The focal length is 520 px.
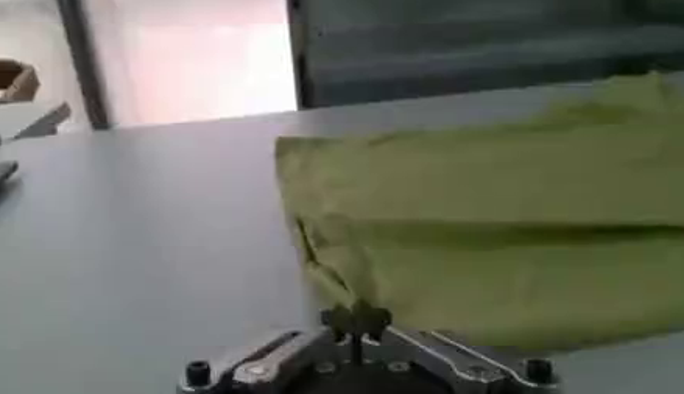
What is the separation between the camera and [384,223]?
32.8cm

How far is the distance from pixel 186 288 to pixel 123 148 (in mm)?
290

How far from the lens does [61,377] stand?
0.224m

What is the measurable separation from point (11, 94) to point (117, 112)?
52.5 centimetres

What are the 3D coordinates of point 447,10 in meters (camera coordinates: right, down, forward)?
(0.293, -0.523, 1.440)

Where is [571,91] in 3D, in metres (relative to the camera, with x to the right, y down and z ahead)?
(0.255, -0.118, 0.581)

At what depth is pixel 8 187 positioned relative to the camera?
0.439 meters

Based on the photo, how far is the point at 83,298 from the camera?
0.279m

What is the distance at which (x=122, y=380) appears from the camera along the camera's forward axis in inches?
8.70

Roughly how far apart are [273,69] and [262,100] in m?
0.112

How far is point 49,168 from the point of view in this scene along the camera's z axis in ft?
1.552

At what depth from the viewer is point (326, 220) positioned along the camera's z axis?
1.105 feet

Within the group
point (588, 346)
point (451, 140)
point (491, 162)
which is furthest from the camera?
point (451, 140)

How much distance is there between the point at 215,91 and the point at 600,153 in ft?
4.779

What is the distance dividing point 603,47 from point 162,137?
101.4 cm

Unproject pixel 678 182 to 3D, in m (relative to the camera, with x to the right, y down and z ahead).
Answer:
(0.225, -0.010, 0.353)

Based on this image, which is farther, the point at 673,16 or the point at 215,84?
the point at 215,84

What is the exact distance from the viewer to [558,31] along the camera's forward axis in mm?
1250

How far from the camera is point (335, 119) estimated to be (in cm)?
55.1

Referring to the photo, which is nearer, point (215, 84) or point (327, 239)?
point (327, 239)

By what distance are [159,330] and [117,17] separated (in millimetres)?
1594

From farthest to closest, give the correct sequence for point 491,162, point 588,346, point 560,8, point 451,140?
point 560,8 → point 451,140 → point 491,162 → point 588,346

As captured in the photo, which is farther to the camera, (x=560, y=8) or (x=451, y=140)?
(x=560, y=8)
